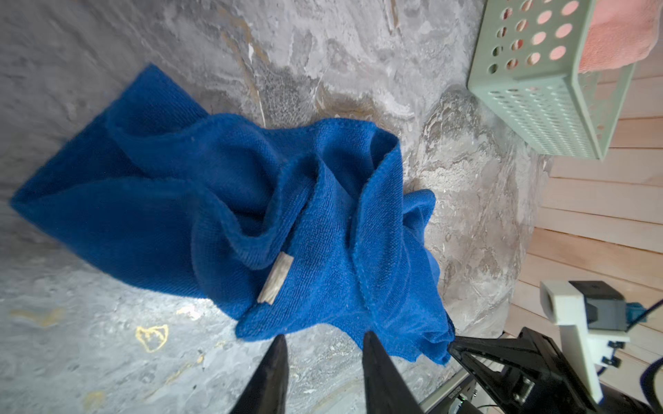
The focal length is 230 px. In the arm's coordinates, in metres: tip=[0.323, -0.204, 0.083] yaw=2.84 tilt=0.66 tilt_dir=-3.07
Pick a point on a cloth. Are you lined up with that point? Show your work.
Cloth: pixel (250, 200)
Spot straight below the gripper: (289, 310)
Gap right in the image ≈ -0.008 m
Gap up in the image ≈ 0.050 m
Image right, in the arm's axes = (cos(yaw), sin(yaw)) = (cos(2.84), sin(2.84)) = (-0.955, 0.297)
Image up, in the arm's axes = (-sin(yaw), cos(yaw)) = (-0.297, -0.955)
Move = gap right × image right + gap up × image up = -0.008 × (-0.955, 0.297) + 0.050 × (-0.297, -0.955) = (-0.007, -0.050) m
Target = tip + move = (0.323, -0.204) + (-0.007, -0.050) = (0.316, -0.254) m
Distance to move = √((-0.007)² + (-0.050)²) = 0.050 m
Lined up (within 0.02 m)? 0.050 ≥ 0.02, so no
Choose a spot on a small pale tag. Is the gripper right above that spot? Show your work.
Small pale tag: pixel (274, 283)
Spot straight below the gripper: (289, 310)
Gap right in the image ≈ -0.007 m
Gap up in the image ≈ 0.015 m
Image right, in the arm's axes = (cos(yaw), sin(yaw)) = (cos(2.84), sin(2.84)) = (-0.955, 0.297)
Image up, in the arm's axes = (-sin(yaw), cos(yaw)) = (-0.297, -0.955)
Move = gap right × image right + gap up × image up = -0.007 × (-0.955, 0.297) + 0.015 × (-0.297, -0.955) = (0.002, -0.016) m
Target = tip + move = (0.323, -0.204) + (0.002, -0.016) = (0.325, -0.220) m
Distance to move = √(0.002² + (-0.016)²) = 0.016 m
Lined up (within 0.02 m)? 0.016 < 0.02, so yes
